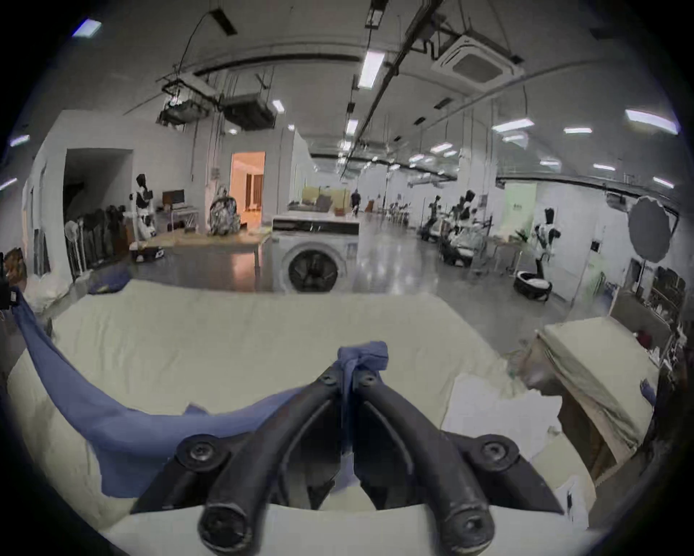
Operator: Tell me how far into the scene the point at column 221, row 190 sits, measured from the camera. (in feet)
Robot: 3.8
Operator: What depth would a depth sensor at the camera report for the point at column 278, row 269? (in feet)
Robot: 4.5
Operator: If you measured straight from the point at column 221, row 190 to the point at column 331, row 168 with a ruler, what would you get? (in feet)
Robot: 21.4
